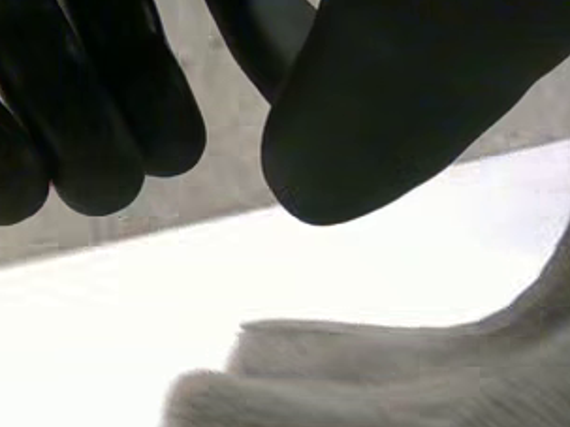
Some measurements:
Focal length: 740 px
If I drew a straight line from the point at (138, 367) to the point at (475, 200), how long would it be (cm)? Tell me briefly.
A string stretched from the point at (138, 367) to the point at (475, 200) would measure 38.7 centimeters.

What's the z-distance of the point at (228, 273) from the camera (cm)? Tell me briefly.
Measured from the camera, the point at (228, 273) is 62.7 centimeters away.

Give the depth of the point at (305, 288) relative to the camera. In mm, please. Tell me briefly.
The range from the camera to the point at (305, 288) is 595 millimeters.

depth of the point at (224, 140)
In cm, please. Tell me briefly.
The z-distance from the camera to the point at (224, 140) is 72.9 centimeters.

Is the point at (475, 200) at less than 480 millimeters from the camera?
no

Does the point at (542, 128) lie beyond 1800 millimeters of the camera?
no

